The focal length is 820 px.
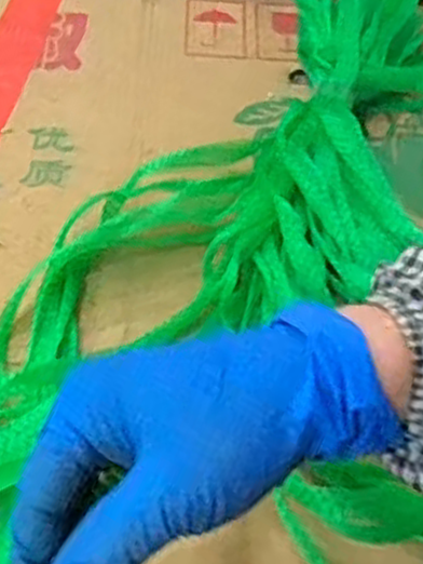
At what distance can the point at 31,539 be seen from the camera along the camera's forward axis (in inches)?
11.29

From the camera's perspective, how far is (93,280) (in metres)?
0.53

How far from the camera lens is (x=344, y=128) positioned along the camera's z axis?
0.54m

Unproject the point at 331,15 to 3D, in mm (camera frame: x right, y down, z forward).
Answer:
(96, -211, 639)

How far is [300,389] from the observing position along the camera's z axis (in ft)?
0.92

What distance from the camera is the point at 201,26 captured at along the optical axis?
669 millimetres

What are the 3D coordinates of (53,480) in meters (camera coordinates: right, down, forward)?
(-0.054, 0.066, 0.284)

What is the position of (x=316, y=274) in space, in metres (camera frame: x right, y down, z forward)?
(0.060, -0.005, 0.485)

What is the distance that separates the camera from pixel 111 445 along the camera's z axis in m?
0.28

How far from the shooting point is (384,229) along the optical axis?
1.684 ft

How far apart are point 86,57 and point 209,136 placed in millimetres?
126

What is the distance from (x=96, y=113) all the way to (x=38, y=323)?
19.1 cm

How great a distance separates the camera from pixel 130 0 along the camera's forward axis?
2.193ft

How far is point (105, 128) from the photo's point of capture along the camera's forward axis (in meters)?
0.61

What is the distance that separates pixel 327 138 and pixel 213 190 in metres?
0.08
